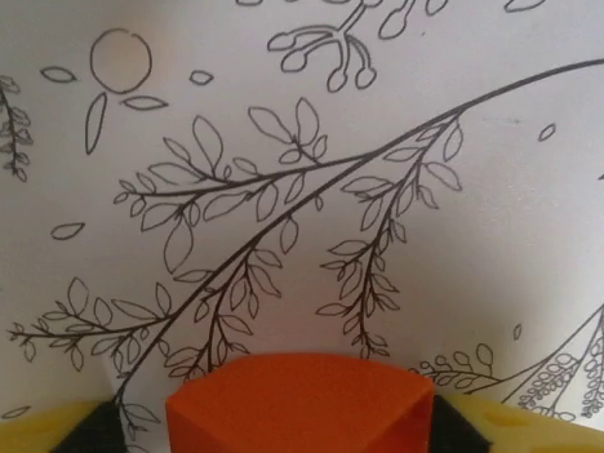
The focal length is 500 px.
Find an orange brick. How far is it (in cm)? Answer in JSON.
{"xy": [294, 442], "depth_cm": 7.0}
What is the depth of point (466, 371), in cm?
8.9
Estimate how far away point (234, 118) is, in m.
0.075
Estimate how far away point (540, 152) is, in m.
0.077
